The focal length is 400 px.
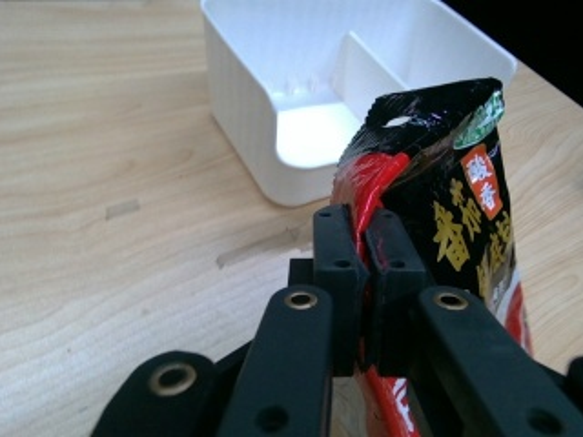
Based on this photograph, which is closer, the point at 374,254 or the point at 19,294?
the point at 374,254

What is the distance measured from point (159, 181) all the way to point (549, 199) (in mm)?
352

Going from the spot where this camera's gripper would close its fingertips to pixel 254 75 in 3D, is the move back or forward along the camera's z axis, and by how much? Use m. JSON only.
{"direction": "forward", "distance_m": 0.111}

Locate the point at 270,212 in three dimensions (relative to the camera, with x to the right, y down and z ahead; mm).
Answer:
(-15, -5, 286)

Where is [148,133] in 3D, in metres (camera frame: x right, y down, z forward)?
(-0.109, -0.065, 0.309)

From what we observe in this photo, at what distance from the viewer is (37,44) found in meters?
0.348

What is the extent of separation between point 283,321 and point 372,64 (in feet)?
1.020

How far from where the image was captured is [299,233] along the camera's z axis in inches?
11.02

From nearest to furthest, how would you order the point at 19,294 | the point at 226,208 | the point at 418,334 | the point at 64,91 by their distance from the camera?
1. the point at 418,334
2. the point at 19,294
3. the point at 226,208
4. the point at 64,91

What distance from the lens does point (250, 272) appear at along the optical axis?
0.830 ft

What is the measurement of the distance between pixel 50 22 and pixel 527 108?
1.719 ft

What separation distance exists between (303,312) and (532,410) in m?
0.036

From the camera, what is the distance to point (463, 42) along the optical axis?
0.348 metres

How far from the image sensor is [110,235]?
0.249 m

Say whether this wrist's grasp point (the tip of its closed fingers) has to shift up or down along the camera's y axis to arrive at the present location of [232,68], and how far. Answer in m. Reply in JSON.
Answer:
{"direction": "up", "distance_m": 0.102}

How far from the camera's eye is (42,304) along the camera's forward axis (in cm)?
21.6

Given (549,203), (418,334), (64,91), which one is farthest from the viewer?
(549,203)

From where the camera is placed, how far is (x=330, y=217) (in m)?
0.104

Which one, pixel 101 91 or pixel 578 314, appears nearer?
pixel 578 314

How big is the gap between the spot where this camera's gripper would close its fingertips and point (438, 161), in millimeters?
42

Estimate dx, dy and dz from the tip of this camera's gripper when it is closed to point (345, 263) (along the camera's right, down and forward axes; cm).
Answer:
(-0.5, 0.2, -3.2)

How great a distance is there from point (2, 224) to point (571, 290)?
400 mm

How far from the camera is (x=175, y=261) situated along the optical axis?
9.74 inches

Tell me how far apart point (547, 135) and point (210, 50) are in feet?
1.285

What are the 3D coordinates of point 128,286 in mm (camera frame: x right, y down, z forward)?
(-93, 39, 231)

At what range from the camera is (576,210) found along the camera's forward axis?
0.366m

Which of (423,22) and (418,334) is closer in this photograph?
(418,334)
